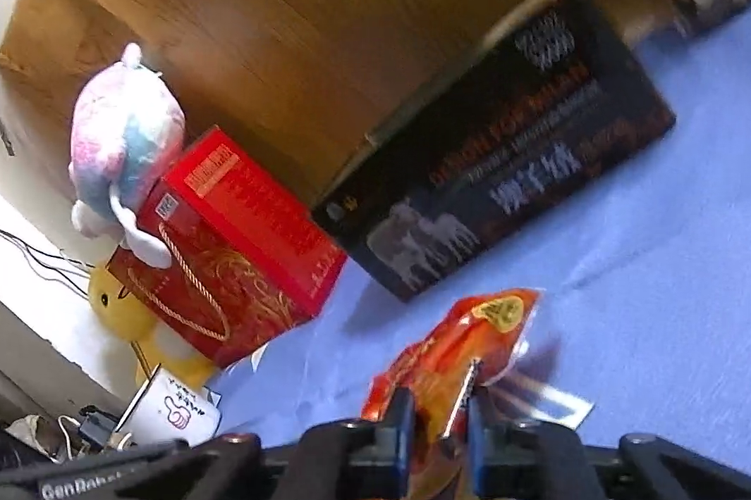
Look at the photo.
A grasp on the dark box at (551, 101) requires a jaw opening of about 9 centimetres.
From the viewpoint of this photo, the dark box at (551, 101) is 23 centimetres away.
